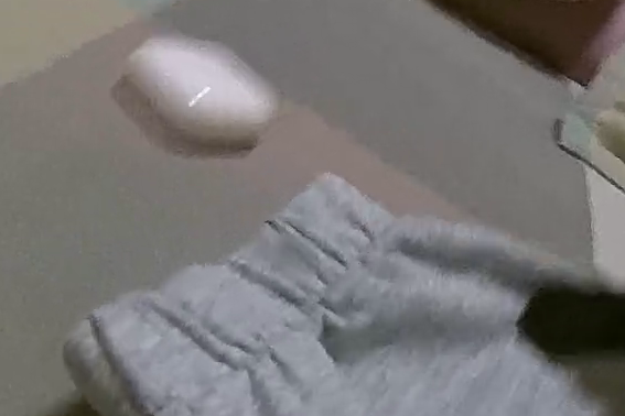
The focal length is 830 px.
**Is the 0.034 meters opening of the gripper wide enough for the white earbud case near (x=197, y=101)? Return JSON.**
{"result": false}

**Give the horizontal direction the white earbud case near (x=197, y=101) has to move in to be centred in the image. Return JSON.**
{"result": "right"}

